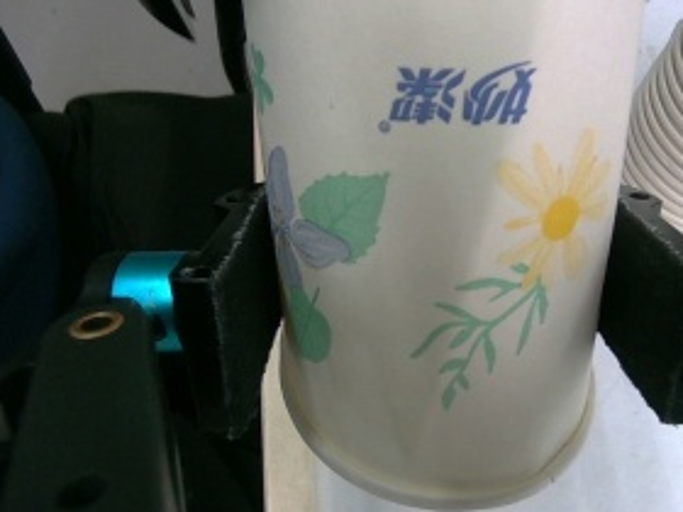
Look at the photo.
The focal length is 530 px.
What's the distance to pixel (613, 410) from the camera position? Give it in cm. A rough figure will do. 17 centimetres.
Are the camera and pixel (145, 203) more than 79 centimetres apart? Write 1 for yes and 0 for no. 0
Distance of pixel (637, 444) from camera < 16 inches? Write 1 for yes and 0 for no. 1
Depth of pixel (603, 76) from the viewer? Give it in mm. 67 millimetres.
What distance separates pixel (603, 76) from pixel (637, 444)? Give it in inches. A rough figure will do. 6 inches.
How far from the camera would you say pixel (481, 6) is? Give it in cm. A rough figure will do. 6 centimetres.
